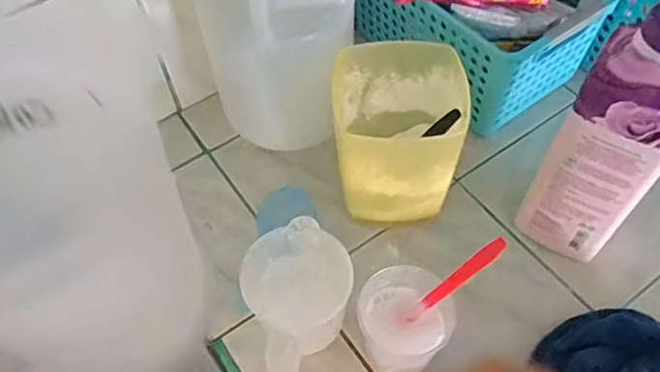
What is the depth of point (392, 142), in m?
0.49
